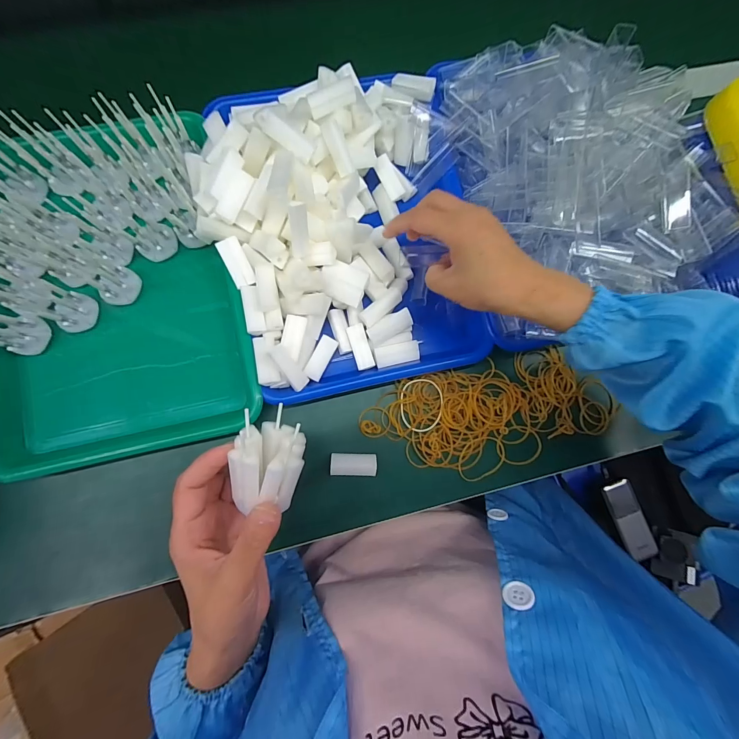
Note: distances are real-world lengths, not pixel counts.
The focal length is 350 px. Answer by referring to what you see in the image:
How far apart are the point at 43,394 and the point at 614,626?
0.51 meters

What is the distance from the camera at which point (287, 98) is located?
1.168 feet

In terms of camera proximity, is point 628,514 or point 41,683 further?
point 628,514

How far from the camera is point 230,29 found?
0.61 metres

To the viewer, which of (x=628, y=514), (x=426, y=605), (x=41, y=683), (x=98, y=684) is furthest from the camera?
(x=628, y=514)

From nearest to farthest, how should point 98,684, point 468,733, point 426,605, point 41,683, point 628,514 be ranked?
point 468,733 < point 426,605 < point 41,683 < point 98,684 < point 628,514

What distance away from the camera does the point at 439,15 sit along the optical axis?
640mm

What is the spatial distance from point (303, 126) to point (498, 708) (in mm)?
472

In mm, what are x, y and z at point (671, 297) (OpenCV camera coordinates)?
(193, -46, 222)

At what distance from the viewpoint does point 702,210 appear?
0.33 m

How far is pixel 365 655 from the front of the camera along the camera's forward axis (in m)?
0.23

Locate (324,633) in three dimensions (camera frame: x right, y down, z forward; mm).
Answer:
(-33, 194, 256)

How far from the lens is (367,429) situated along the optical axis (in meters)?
0.35

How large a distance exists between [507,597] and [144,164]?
0.50 meters

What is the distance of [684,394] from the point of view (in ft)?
0.73

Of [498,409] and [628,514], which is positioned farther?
[628,514]

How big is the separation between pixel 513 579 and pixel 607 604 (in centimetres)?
6.2

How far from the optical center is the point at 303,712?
0.21 m

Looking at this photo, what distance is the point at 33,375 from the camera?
33.8 centimetres

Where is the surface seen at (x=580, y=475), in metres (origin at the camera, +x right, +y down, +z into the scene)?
(0.382, 0.193, 0.631)

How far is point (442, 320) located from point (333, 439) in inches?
6.74

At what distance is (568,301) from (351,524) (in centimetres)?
28.0
